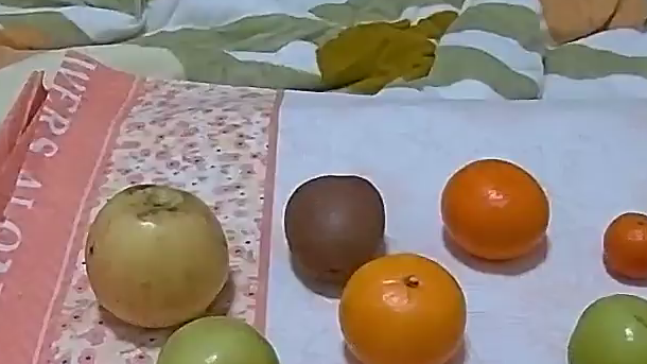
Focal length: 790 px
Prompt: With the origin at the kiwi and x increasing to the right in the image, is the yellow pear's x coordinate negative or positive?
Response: negative

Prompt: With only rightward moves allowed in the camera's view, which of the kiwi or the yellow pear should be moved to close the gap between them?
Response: the yellow pear

